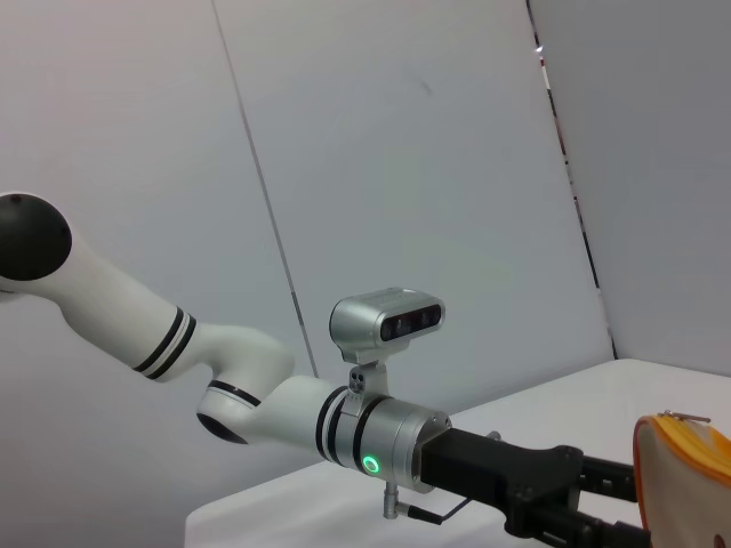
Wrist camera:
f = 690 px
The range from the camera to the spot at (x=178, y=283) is 33.5in.
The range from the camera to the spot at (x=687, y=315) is 32.0in.
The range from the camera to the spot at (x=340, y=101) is 35.1in.
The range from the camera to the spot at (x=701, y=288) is 30.5in.
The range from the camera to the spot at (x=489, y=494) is 16.8in.
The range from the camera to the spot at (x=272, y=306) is 34.5in.
